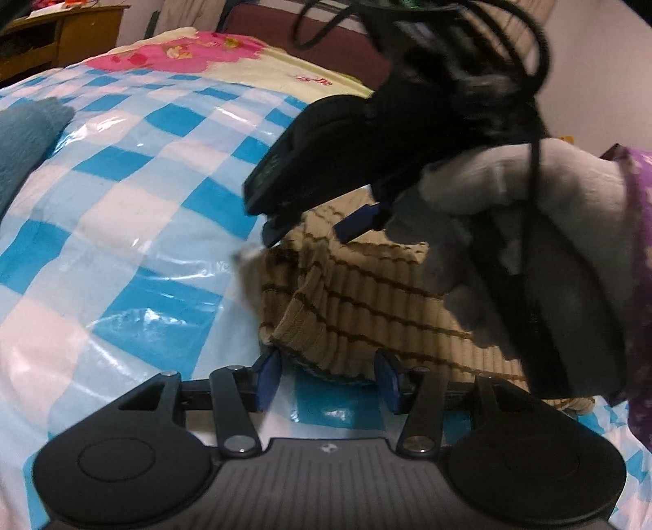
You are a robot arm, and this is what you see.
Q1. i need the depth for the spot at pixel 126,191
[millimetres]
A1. 176 millimetres.

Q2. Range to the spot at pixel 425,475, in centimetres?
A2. 5.0 centimetres.

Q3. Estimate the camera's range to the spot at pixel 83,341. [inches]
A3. 4.4 inches.

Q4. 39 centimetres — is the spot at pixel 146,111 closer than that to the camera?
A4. Yes.

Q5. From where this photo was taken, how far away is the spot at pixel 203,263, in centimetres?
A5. 17.1 centimetres.

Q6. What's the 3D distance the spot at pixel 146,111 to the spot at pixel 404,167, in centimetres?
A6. 30.2 centimetres.

